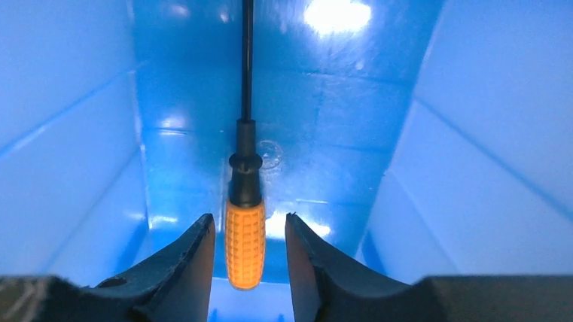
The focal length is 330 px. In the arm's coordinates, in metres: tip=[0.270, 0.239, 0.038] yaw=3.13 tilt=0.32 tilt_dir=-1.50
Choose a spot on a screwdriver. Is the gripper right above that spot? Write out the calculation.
Screwdriver: at (244, 244)
Spot straight below the gripper: (252, 206)
Error right in the picture: about -0.004 m
Error up in the picture: about -0.021 m
Picture right, in the arm's axes = (cos(yaw), sin(yaw)) = (cos(3.13), sin(3.13)) = (-1.000, 0.012)
Picture up, in the arm's axes = (-sin(yaw), cos(yaw)) = (-0.012, -1.000)
Move = error right * picture right + error up * picture up = -0.004 * (-1.000, 0.012) + (-0.021) * (-0.012, -1.000) = (0.004, 0.021) m
Goal = tip + move = (0.270, 0.239) + (0.004, 0.021) = (0.274, 0.260) m
Distance to move = sqrt(0.004^2 + 0.021^2) = 0.021 m
Lined up (within 0.02 m)? 0.021 >= 0.02, so no
